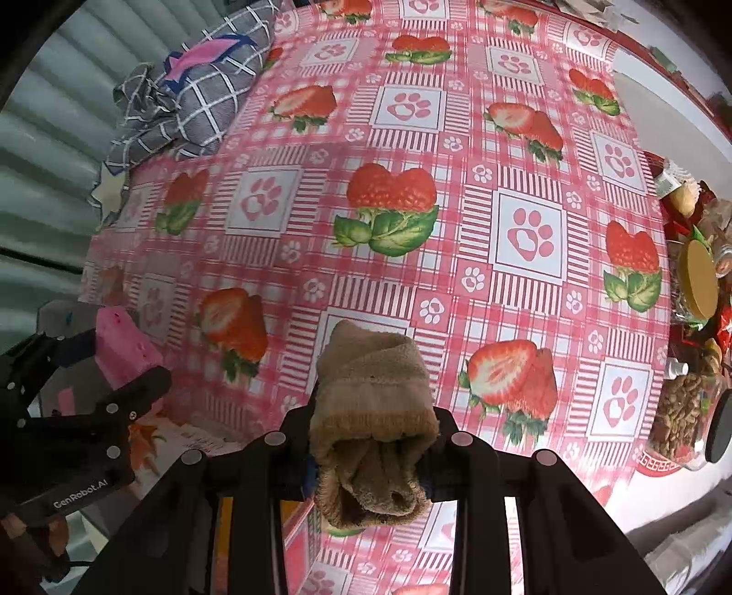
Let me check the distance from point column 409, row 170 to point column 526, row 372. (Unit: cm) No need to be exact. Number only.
20

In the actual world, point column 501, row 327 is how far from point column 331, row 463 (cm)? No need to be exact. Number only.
16

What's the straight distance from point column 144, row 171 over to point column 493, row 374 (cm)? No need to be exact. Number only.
55

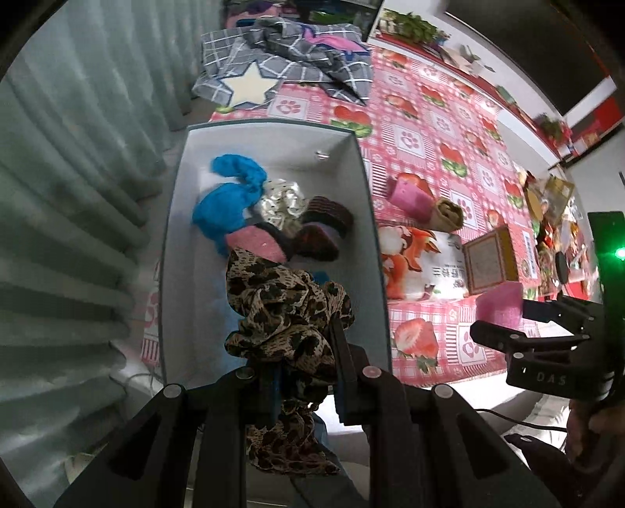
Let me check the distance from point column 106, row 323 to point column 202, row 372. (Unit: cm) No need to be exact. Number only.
65

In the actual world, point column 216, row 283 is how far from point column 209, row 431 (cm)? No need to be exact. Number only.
25

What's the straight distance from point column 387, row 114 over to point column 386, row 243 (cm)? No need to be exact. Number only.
35

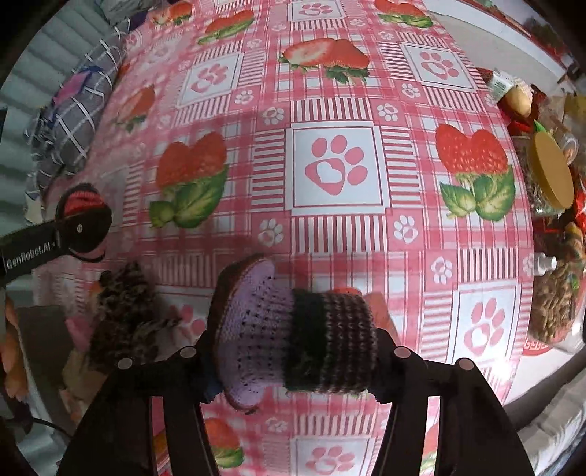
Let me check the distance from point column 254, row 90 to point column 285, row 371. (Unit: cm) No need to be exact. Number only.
21

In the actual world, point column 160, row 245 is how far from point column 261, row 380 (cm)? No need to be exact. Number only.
14

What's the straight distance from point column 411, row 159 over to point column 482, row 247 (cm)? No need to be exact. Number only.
8

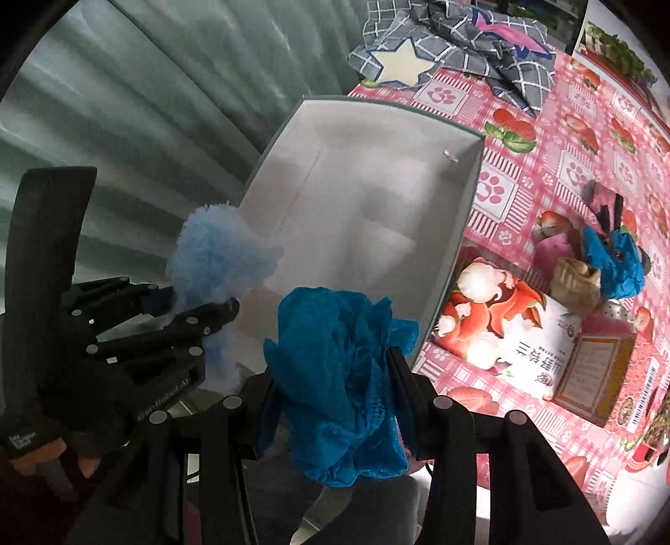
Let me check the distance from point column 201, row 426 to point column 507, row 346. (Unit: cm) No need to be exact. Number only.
23

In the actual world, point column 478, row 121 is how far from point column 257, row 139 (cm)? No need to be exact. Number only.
67

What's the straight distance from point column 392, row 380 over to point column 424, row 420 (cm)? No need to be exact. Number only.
3

